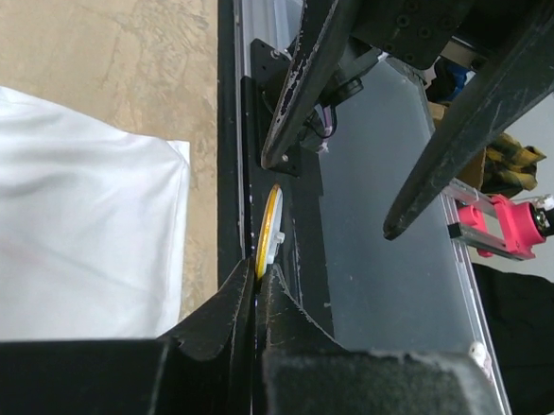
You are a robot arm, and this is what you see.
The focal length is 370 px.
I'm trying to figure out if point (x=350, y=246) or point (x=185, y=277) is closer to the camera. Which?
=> point (x=185, y=277)
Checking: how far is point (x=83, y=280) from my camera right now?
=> approximately 27.0 cm
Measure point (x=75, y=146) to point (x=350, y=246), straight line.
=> approximately 34.9 cm
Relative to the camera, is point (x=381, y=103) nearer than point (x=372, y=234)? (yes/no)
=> no
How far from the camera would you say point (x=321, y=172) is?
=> approximately 51.8 cm
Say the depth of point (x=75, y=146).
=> approximately 29.7 cm
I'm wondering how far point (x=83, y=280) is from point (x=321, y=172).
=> approximately 33.8 cm
